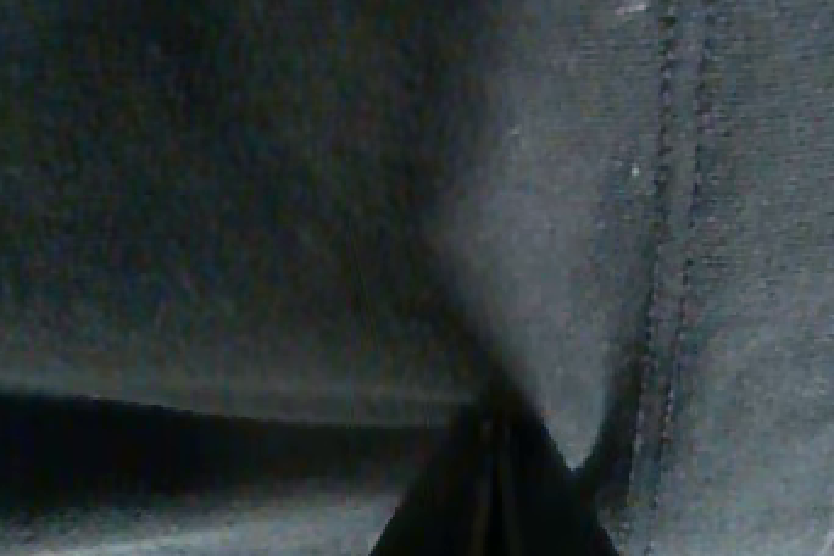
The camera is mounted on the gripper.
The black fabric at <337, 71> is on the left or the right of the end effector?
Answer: left
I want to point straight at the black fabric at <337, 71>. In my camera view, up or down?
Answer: up
